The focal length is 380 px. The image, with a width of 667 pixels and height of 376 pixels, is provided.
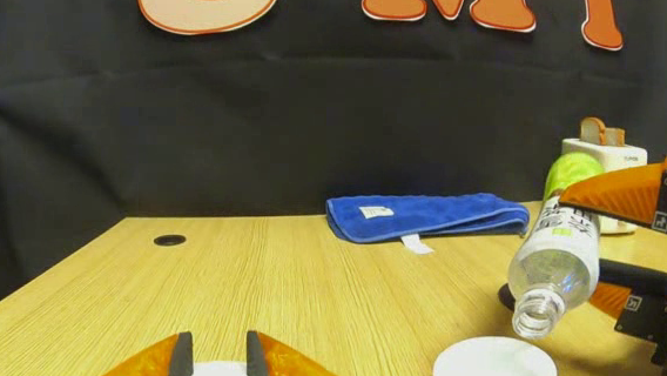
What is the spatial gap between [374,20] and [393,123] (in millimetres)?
217

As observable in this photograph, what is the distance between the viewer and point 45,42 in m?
0.498

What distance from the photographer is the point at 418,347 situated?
33.4 centimetres

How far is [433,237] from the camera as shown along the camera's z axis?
0.647m

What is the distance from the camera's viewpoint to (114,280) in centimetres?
42.6

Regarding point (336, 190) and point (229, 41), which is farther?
point (336, 190)

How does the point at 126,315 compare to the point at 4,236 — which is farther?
the point at 4,236

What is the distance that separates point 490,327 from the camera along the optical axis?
0.361m

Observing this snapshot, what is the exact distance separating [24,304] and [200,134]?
456 mm

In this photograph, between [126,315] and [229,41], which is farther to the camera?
[229,41]

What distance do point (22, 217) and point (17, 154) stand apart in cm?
15.5

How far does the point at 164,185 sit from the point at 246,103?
0.790 feet

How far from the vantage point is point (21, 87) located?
19.63 inches

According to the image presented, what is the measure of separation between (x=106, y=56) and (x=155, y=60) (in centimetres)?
9.8

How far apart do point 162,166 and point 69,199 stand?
0.214 meters

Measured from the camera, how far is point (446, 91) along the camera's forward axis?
2.212 ft

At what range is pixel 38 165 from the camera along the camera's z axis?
1.831 ft

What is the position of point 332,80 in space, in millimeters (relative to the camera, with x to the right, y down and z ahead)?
(7, -217, 655)

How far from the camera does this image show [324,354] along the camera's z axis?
32.3 centimetres

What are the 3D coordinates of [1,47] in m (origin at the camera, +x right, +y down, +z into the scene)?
(-0.598, -0.314, 0.453)

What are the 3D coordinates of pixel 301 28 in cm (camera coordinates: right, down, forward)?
(-4.1, -31.9, 61.5)
